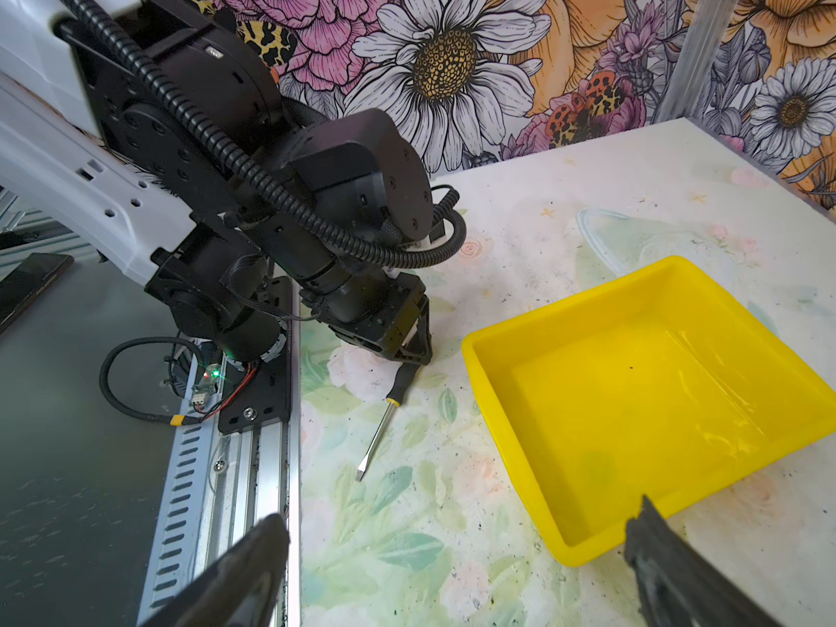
What's the approach-axis offset to the screwdriver near (x=406, y=373) from the fingertips in centimetres? Tell me briefly.
About 24.8cm along the axis.
Exercise: find the lateral displacement from the fingertips to the screwdriver near (x=406, y=373). (in centimetres) Tell me briefly.
Something like 5.0cm to the left.
